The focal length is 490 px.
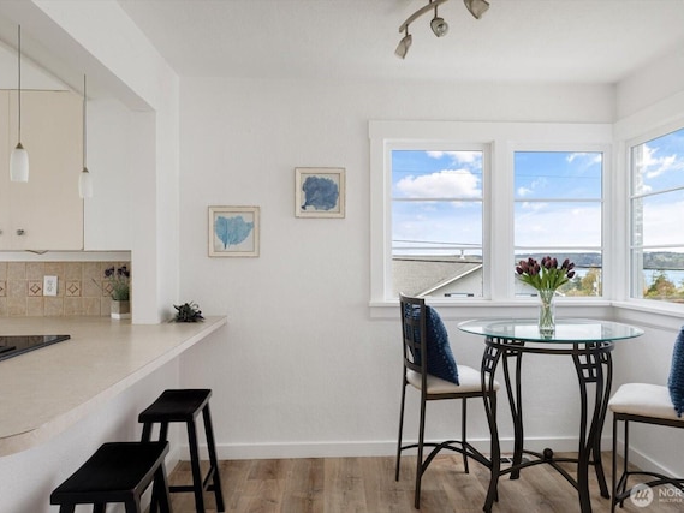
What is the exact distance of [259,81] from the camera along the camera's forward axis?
3260 mm

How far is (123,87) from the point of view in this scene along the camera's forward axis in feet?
7.98

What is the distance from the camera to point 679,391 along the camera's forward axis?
2152mm

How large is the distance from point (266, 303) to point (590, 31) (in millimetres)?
2441

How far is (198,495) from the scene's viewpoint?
88.9 inches

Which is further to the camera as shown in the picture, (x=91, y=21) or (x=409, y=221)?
(x=409, y=221)

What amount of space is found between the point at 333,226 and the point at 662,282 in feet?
6.73

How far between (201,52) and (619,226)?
2879 mm

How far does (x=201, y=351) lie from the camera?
10.7 feet

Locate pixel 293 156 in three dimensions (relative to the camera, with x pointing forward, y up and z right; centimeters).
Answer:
(326, 66, -32)

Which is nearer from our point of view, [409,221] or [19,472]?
[19,472]

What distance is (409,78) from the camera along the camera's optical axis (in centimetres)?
322

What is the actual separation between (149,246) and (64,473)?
1.30m

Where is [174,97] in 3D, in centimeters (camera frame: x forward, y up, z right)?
(320, 102, -107)

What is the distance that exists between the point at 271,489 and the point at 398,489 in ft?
2.37

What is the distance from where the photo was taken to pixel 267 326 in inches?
128

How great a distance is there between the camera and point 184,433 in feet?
10.7

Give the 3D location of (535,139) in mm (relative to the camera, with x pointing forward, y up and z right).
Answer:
(3291, 787, 1307)

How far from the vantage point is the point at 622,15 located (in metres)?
2.36

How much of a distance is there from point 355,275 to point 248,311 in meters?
0.74

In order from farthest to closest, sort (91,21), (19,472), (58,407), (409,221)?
(409,221) > (91,21) > (19,472) > (58,407)

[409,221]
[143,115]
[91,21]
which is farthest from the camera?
[409,221]

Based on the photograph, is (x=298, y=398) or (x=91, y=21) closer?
(x=91, y=21)
